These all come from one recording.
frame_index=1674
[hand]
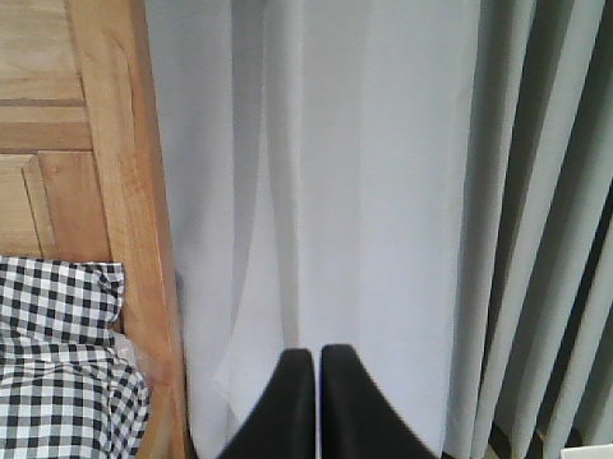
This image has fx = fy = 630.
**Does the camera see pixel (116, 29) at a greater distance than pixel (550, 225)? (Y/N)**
N

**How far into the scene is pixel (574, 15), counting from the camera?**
83.2 cm

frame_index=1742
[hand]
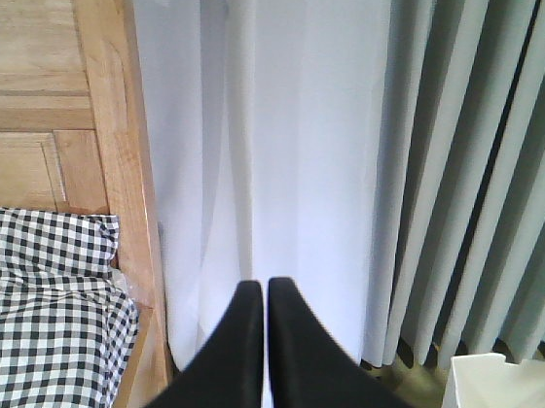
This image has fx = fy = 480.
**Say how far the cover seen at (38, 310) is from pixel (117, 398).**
16.8 cm

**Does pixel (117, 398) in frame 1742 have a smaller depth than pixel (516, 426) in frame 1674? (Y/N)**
Y

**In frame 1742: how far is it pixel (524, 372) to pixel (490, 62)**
53.7 cm

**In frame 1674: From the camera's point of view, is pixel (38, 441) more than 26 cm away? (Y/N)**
Y

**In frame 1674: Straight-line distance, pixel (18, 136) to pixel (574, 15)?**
70.3 cm

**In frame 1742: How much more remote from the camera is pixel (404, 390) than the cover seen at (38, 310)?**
58.6 cm

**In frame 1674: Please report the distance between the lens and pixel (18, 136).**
71.6 cm

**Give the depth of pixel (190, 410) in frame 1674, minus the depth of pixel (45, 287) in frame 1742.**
23.2 cm

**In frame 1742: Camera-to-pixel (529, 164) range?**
102.1 cm

